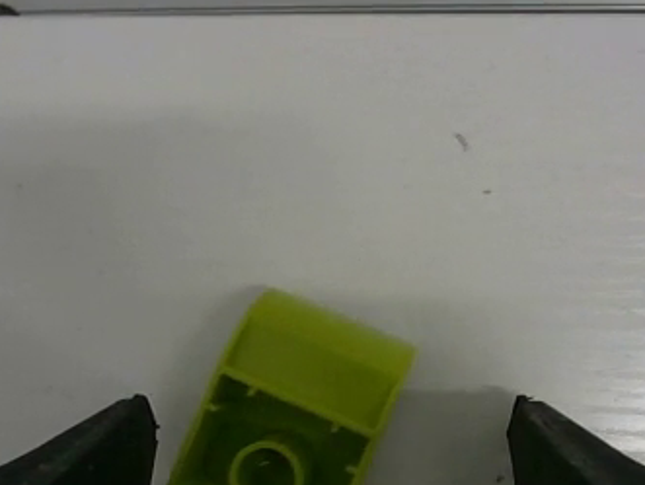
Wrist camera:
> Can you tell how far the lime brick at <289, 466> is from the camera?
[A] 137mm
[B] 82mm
[A] 137mm
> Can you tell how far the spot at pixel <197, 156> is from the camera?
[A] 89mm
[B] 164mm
[B] 164mm
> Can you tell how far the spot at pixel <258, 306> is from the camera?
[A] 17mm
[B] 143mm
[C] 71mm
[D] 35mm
[B] 143mm
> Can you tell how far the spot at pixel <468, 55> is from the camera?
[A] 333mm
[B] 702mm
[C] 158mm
[C] 158mm
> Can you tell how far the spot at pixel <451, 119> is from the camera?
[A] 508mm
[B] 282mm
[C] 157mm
[C] 157mm
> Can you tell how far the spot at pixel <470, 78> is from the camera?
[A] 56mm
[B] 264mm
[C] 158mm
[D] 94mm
[C] 158mm
